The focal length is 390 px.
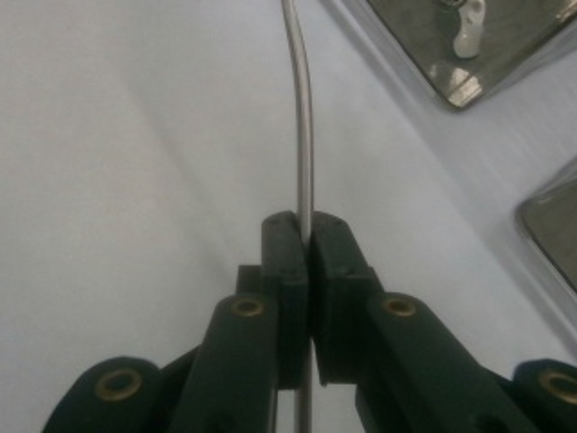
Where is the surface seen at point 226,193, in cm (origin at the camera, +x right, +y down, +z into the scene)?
(-2.5, -0.9, 15.2)

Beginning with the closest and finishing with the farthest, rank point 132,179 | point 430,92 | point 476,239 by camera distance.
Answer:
point 132,179, point 476,239, point 430,92

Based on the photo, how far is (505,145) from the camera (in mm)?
201

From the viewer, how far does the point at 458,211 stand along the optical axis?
0.589 feet

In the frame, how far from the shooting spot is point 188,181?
5.90 inches

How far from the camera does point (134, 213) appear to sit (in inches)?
5.52

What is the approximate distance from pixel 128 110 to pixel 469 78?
0.147m

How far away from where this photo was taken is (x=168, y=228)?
142 mm

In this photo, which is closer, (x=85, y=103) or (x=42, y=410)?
(x=42, y=410)

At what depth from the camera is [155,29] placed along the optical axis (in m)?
0.168

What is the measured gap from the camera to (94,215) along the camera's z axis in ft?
0.447

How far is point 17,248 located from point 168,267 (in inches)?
1.98

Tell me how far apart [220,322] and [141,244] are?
0.085 metres

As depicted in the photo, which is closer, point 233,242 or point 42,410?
point 42,410

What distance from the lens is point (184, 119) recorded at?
0.518ft

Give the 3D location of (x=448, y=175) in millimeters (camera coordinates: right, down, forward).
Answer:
(73, -19, 184)
